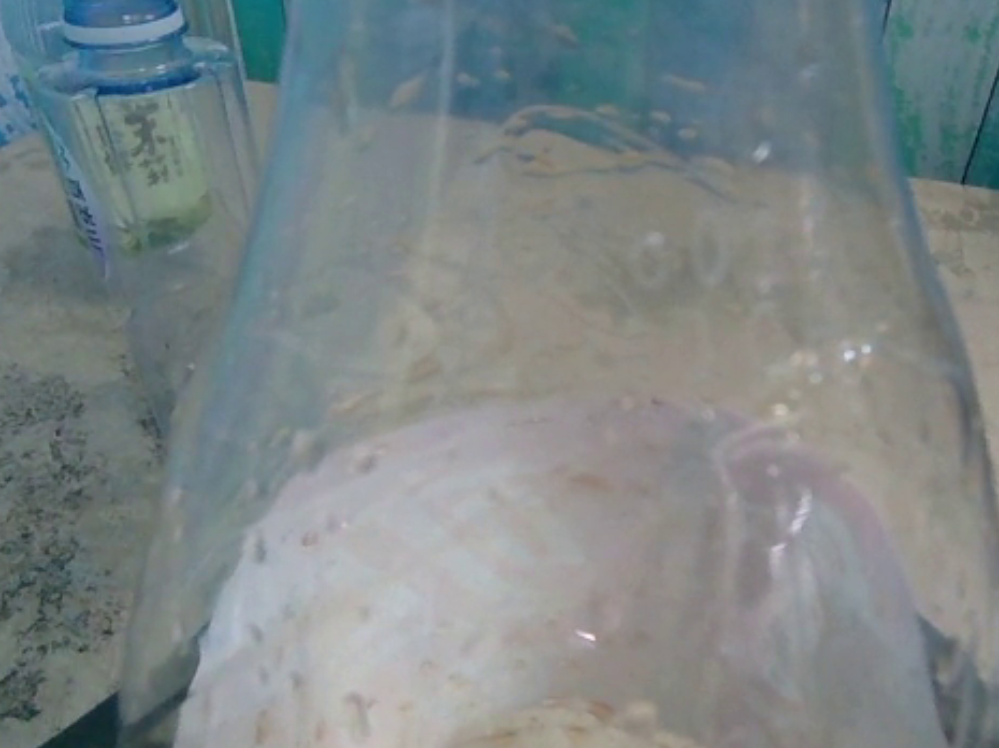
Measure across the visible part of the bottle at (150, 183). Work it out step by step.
Physical size ≈ 4.9 cm
Opposite edges: (94, 204), (251, 146)
Size in the image = √((251 - 94)² + (204 - 146)²) = 167 px
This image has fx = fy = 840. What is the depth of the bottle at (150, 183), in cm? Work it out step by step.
Distance from the camera = focal length × physical size / size in the image = 840 × 4.9 / 167 = 24.6 cm
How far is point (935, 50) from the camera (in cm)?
57.5
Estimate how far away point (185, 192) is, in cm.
24.6
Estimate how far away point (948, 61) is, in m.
0.577
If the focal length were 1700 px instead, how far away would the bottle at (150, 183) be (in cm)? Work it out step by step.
Distance from the camera = focal length × physical size / size in the image = 1700 × 4.9 / 167 = 49.9 cm
